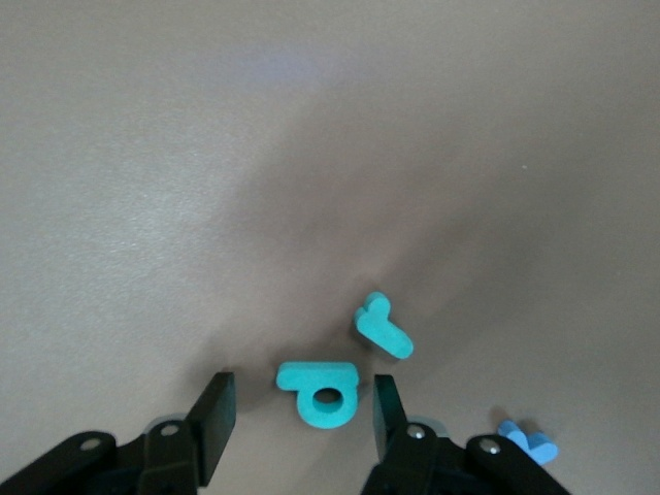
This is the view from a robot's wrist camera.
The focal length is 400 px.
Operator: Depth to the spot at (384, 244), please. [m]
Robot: About 0.157 metres from the camera.
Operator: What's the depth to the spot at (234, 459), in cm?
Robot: The camera is 16.2 centimetres from the spot at (234, 459).
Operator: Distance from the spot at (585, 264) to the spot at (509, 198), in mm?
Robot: It comes to 43 millimetres.
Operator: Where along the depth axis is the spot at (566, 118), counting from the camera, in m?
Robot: Close to 0.156 metres.
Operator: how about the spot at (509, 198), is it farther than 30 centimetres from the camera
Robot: No
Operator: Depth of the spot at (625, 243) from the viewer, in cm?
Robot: Estimated at 16.3 centimetres.
